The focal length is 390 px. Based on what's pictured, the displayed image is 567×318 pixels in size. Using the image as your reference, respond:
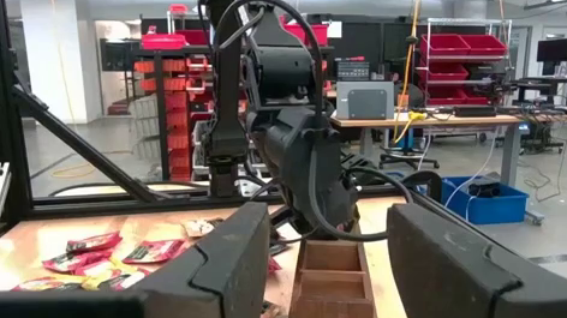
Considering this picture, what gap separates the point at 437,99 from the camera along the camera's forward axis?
4435 millimetres

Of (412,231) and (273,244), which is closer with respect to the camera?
(412,231)

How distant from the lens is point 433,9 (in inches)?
202.81

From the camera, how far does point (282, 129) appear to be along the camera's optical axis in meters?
0.384

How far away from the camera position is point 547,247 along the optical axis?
2.483 meters

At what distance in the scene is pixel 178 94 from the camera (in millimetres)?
2678

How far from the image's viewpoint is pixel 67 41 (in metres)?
4.734

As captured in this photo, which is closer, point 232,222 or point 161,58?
point 232,222

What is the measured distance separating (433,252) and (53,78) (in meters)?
5.569

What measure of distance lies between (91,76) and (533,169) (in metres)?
5.379

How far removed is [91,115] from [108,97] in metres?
0.317

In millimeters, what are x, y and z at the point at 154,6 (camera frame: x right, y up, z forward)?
(-1668, 1971, 4954)

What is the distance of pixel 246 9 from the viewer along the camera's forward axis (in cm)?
47.8

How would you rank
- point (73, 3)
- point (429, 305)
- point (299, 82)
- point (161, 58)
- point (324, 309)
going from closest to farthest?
point (429, 305) < point (324, 309) < point (299, 82) < point (161, 58) < point (73, 3)

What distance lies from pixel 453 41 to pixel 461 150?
1345 mm

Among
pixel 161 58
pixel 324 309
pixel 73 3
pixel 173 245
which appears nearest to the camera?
pixel 324 309

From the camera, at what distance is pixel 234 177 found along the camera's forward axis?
0.753 meters

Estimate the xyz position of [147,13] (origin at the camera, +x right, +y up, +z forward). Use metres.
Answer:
(-1.757, 1.874, 4.948)

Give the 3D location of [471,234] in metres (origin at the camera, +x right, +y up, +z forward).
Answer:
(0.038, -0.015, 0.079)

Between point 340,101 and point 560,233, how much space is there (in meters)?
1.898

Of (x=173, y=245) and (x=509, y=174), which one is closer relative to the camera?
(x=173, y=245)

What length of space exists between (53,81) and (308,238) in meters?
5.289

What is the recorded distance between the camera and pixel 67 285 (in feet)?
1.606
